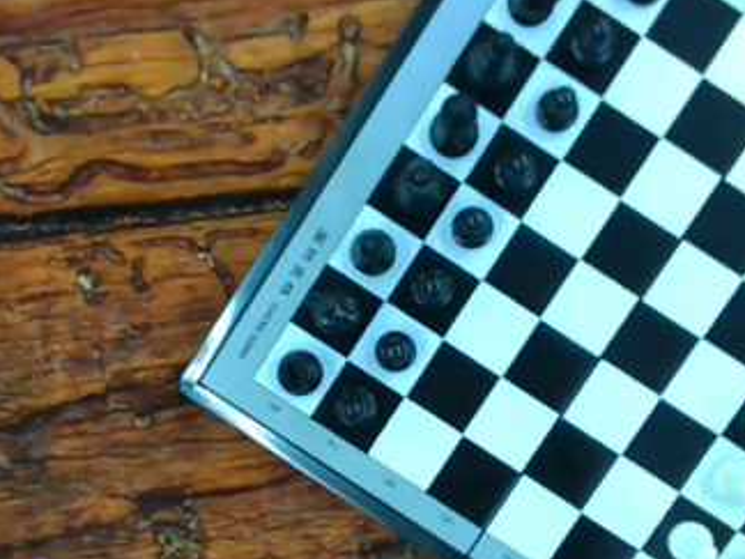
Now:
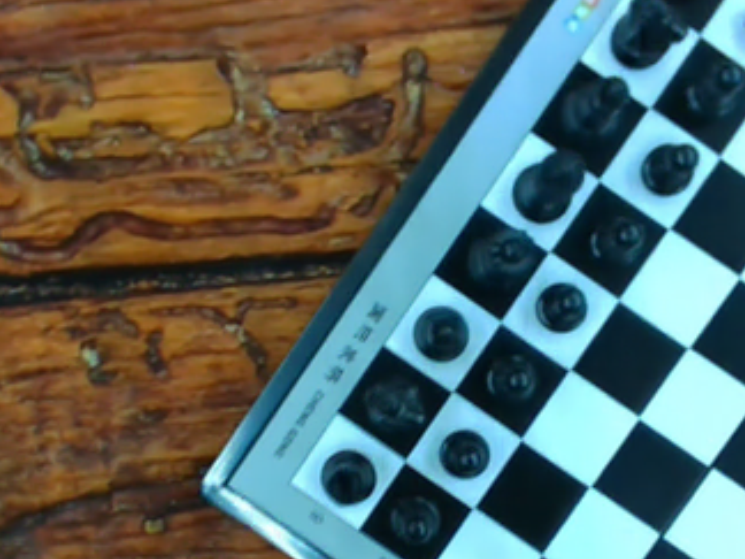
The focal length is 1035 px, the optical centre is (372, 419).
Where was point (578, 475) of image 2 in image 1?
[490, 367]
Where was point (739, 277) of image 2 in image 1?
[619, 198]
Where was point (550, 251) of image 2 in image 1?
[463, 182]
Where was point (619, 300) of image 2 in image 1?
[521, 220]
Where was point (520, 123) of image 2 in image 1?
[435, 74]
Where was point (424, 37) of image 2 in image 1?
[356, 6]
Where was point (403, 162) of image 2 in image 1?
[341, 111]
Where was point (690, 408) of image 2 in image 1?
[582, 309]
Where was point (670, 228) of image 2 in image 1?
[562, 159]
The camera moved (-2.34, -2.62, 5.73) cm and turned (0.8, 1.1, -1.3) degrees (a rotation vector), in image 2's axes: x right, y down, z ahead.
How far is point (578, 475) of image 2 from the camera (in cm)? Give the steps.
Match in image 1: (490, 367)
Lens distortion: small
With the camera's turn undone = (490, 367) rotated by (-0.8, -1.1, 1.3) degrees = (471, 384)
Disparity in x = 471 - 578 = -107 px
Pixels from centre = 471 - 372 = 99 px
Depth = (focal length * move right - pixels from centre * move ahead) / disparity = (1035 * (-2.34) - 99 * 5.73) / (-107) = (-2421.9 - 567.27) / (-107) = -2989.17 / (-107) = 27.9 cm
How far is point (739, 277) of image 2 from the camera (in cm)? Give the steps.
Match in image 1: (619, 198)
Lens distortion: small
With the camera's turn undone = (619, 198) rotated by (-0.8, -1.1, 1.3) degrees = (602, 219)
Disparity in x = 602 - 739 = -137 px
Pixels from centre = 602 - 372 = 230 px
Depth = (focal length * move right - pixels from centre * move ahead) / disparity = (1035 * (-2.34) - 230 * 5.73) / (-137) = (-2421.9 - 1317.9) / (-137) = -3739.8 / (-137) = 27.3 cm
